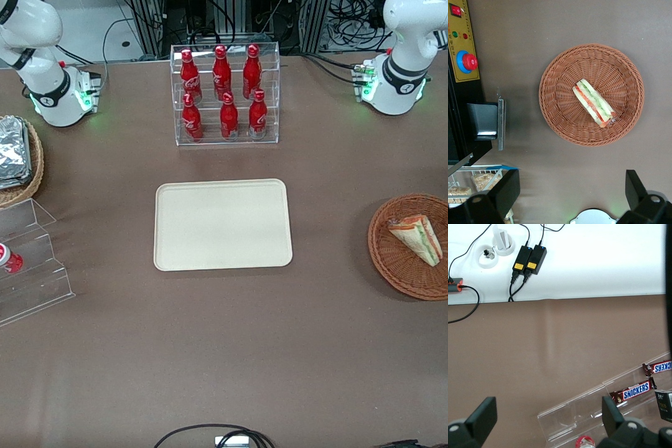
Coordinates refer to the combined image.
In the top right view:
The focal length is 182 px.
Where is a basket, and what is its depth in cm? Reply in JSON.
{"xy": [558, 70], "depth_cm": 50.8}
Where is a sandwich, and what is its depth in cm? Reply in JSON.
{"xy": [593, 102], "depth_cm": 47.0}
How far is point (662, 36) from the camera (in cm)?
49.6
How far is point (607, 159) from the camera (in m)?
0.628
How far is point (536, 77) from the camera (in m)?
0.549
